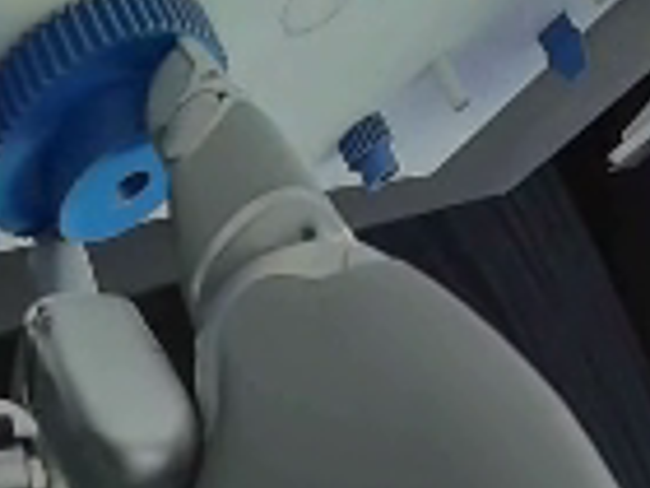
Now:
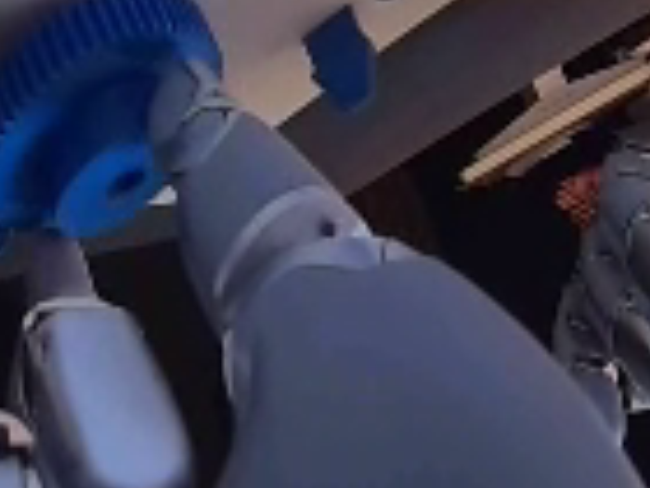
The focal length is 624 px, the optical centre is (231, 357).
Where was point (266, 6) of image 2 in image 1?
[529, 18]
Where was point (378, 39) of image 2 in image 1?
[582, 28]
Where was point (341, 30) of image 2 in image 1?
[560, 29]
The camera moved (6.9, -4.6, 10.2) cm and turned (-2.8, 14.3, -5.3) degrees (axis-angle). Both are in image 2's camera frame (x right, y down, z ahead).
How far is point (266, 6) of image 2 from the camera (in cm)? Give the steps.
Match in image 1: (529, 18)
Lens distortion: too large to triangulate
Estimated depth ≈ 15.7 cm
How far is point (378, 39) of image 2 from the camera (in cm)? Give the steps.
Match in image 1: (582, 28)
Lens distortion: too large to triangulate
Estimated depth ≈ 22.2 cm
